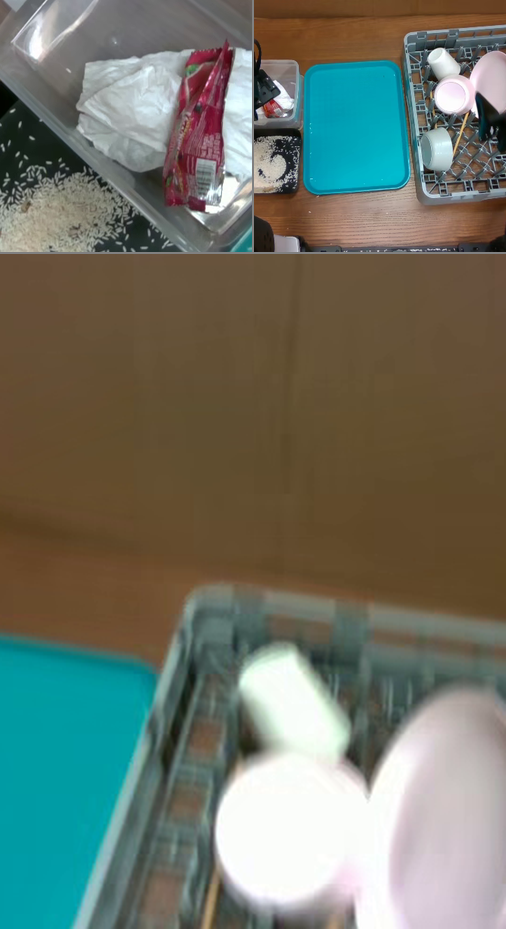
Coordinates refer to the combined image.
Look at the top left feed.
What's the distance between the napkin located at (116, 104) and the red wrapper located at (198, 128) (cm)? Close to 6.8 cm.
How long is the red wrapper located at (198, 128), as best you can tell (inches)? I'd put the red wrapper located at (198, 128) at 5.1 in.
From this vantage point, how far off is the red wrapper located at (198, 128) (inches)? Roughly 9.3 in from the viewpoint.
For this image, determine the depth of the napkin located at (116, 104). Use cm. That's 23.5 cm.
